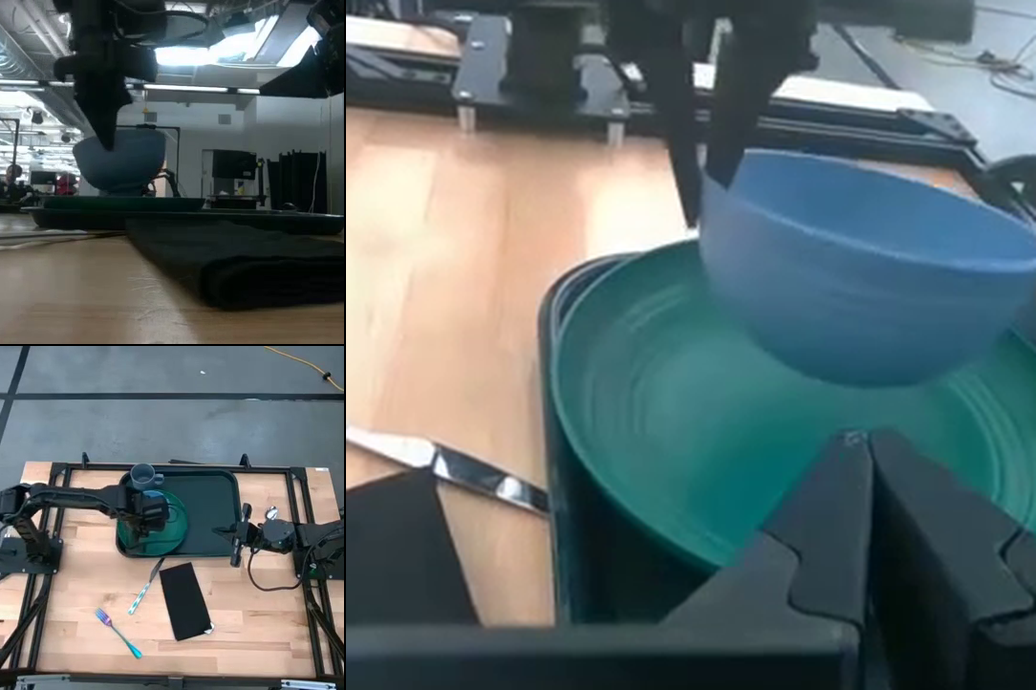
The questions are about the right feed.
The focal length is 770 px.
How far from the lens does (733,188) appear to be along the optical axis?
1.066 feet

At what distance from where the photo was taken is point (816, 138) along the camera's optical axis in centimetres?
65.7

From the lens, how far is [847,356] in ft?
0.899

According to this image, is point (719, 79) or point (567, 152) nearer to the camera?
point (719, 79)

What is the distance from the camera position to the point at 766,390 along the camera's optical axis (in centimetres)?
39.6

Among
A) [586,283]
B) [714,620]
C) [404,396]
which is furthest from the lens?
[586,283]

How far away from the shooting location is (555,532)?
299 mm

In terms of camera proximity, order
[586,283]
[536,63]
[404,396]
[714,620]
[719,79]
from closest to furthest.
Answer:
[714,620], [719,79], [404,396], [586,283], [536,63]

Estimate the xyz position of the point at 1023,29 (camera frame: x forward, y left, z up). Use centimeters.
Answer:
(421.9, -191.3, 182.6)

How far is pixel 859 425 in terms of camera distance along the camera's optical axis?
381 mm

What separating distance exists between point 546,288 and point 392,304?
0.258 feet

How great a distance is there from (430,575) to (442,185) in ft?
0.991

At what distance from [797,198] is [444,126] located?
353mm

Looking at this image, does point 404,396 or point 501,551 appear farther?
point 404,396

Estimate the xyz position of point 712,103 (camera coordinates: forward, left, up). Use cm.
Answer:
(29.6, -0.9, 9.2)

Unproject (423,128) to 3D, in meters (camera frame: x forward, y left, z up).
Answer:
(0.585, 0.190, 0.155)

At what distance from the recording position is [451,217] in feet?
1.629

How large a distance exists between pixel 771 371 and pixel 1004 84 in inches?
158.55

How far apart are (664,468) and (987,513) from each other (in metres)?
0.271

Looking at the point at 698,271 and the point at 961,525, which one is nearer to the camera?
the point at 961,525

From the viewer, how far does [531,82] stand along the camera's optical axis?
0.596 meters

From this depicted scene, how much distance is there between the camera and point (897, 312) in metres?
0.258

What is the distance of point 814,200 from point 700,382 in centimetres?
11.1
